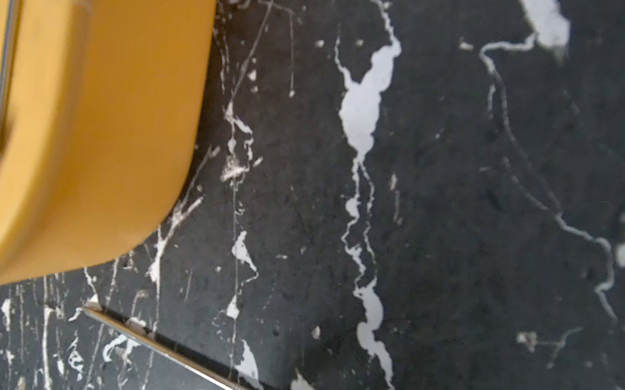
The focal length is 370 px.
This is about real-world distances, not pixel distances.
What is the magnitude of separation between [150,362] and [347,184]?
3.30 inches

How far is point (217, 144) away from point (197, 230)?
2.6 cm

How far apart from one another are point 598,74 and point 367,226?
64mm

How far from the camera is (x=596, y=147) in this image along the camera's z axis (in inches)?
3.96

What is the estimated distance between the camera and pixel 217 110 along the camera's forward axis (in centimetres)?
11.8

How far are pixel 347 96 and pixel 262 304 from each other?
6.2 cm

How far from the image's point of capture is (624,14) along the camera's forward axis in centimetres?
10.3

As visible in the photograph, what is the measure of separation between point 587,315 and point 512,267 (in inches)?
0.78

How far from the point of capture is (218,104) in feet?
0.388

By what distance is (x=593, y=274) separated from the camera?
0.097 metres

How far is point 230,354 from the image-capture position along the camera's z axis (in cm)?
11.0

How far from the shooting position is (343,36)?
11.4cm

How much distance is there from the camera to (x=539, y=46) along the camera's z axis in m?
0.105

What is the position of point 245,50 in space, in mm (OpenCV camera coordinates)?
(-21, -40, 118)

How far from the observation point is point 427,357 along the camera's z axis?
101 millimetres

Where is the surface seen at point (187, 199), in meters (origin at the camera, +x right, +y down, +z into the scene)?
(-0.041, 0.002, 0.117)

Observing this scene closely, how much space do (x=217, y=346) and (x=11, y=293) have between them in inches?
3.33

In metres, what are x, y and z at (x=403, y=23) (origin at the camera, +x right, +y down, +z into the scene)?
(0.024, -0.042, 0.111)
